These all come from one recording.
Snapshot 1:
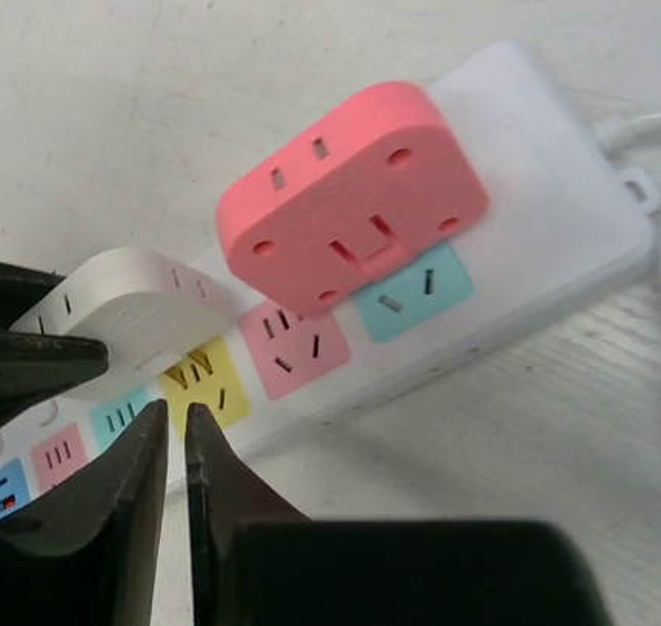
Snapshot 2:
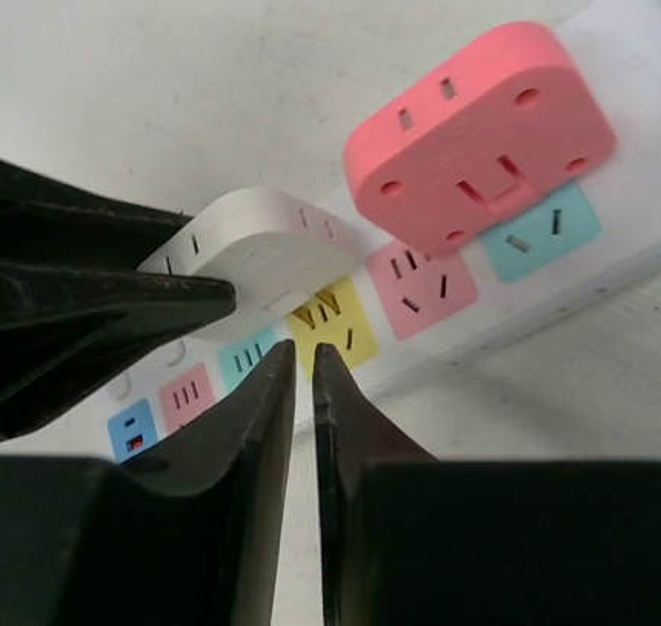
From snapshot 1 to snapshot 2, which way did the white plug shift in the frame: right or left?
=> Right.
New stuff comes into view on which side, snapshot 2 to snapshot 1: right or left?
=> Right.
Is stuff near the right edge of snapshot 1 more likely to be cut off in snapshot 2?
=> Yes.
